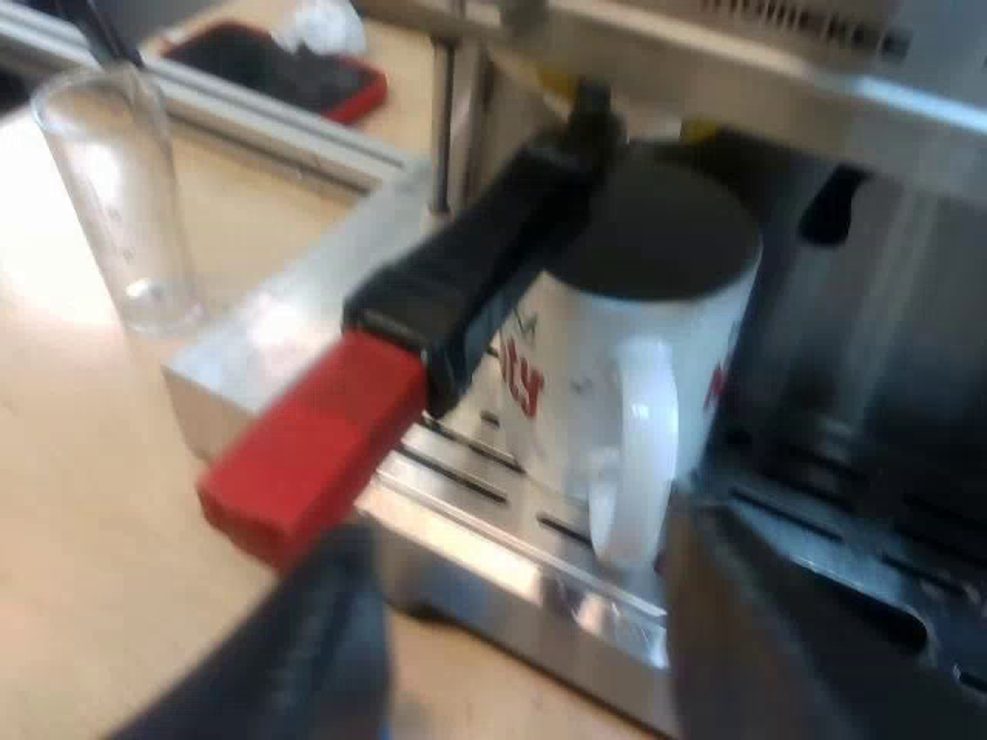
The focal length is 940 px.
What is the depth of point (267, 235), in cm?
53.4
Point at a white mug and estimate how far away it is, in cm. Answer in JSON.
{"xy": [619, 339], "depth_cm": 27.5}
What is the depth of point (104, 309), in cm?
48.4
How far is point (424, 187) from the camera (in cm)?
49.2
